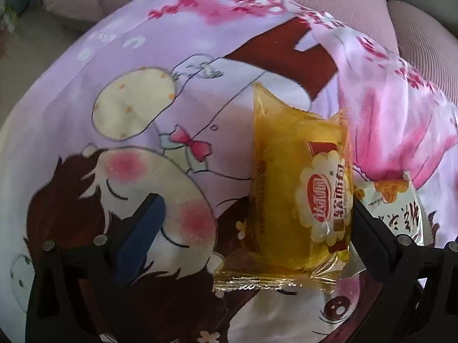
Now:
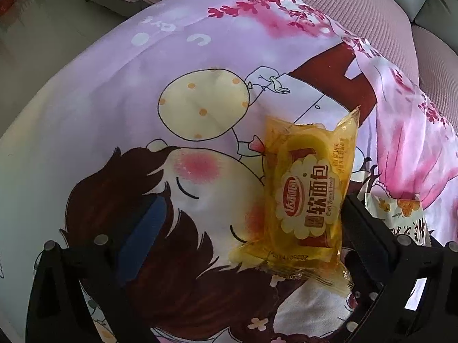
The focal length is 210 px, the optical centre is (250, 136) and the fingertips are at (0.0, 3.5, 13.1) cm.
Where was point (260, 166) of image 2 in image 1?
[184, 158]
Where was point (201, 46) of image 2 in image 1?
[135, 48]
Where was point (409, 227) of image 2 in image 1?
[395, 215]
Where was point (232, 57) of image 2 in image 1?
[165, 52]
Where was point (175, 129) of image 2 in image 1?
[104, 132]
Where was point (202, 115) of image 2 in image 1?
[127, 113]
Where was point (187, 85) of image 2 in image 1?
[118, 87]
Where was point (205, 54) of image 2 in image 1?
[139, 55]
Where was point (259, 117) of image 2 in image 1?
[185, 106]
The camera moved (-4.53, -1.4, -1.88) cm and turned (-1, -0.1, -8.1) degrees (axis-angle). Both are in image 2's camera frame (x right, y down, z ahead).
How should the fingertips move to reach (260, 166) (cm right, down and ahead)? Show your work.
Same point in image 1: (184, 158)
Lens distortion: small
Without the rotation = (184, 158) rotated by (1, 0.1, 8.1) degrees = (182, 145)
Shift in x = 182 − 260 = -78 px
Pixels from centre = 182 − 250 = -68 px
Depth = (focal length × move right − pixels from centre × move ahead) / shift = (210 × (-4.53) − (-68) × (-1.88)) / (-78) = (-951.3 − 127.84) / (-78) = -1079.14 / (-78) = 13.8 cm
Right of the camera = (x − centre x) × depth / focal length = (260 − 250) × 13.8 / 210 = 0.7 cm
Down from the camera = (y − centre y) × depth / focal length = (166 − 136) × 13.8 / 210 = 2.0 cm
Offset = (right, down, depth) − fingertips = (0.7, 2.0, 13.8) − (0.0, 3.5, 13.1) = (0.7, -1.5, 0.7) cm
Would the fingertips close on that exact spot? maybe
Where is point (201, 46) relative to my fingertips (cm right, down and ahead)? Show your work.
Same point in image 1: (135, 48)
Lens distortion: too large to triangulate
Estimated depth ≈ 17.1 cm
Right of the camera ≈ -4.4 cm
Down from the camera ≈ -8.1 cm
Offset = (right, down, depth) − fingertips = (-4.4, -8.1, 17.1) − (0.0, 3.5, 13.1) = (-4.4, -11.6, 4.0) cm
Would the fingertips close on that exact spot? no
